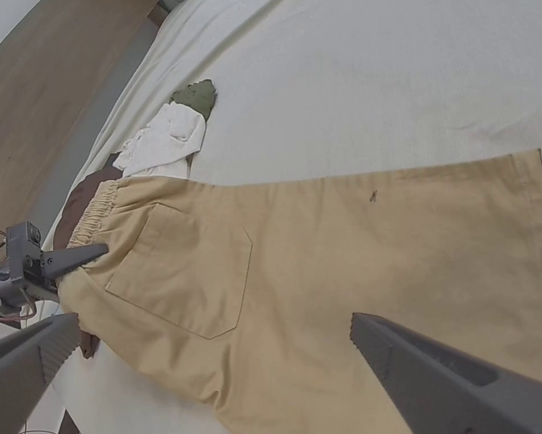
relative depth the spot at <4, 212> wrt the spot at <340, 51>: 32.3 cm
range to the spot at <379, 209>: 25.0 cm
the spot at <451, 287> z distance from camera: 19.5 cm
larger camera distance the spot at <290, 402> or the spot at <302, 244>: the spot at <302, 244>
